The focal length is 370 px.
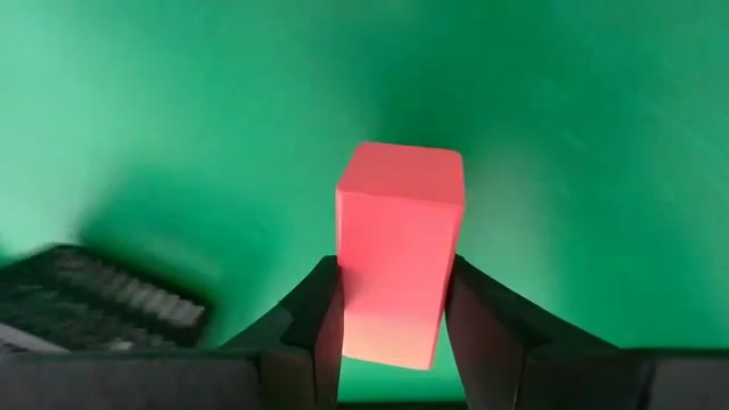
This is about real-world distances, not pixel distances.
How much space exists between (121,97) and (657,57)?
7.08 inches

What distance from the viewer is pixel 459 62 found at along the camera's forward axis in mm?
109

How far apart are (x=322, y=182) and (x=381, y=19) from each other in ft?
0.203

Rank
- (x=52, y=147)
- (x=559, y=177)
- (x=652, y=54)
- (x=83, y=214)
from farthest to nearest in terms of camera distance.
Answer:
(x=83, y=214) > (x=52, y=147) > (x=559, y=177) > (x=652, y=54)

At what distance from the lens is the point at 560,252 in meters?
0.137

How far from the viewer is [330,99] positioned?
12.5 centimetres

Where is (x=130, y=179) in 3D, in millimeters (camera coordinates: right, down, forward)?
(-108, -13, 167)

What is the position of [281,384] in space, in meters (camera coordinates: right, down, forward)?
(-0.011, 0.022, 0.045)

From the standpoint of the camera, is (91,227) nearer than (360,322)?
No

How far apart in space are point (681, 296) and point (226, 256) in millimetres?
192

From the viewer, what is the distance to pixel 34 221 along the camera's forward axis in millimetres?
200

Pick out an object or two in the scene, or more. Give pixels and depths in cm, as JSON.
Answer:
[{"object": "red bar block", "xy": [398, 246], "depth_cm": 9.2}]

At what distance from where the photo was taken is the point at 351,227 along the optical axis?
92mm

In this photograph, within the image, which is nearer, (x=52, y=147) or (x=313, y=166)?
(x=313, y=166)

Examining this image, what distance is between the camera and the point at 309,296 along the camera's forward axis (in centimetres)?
7.5

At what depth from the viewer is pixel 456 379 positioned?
0.193 meters

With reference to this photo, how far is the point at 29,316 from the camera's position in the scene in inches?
5.71

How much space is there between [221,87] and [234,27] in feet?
0.071
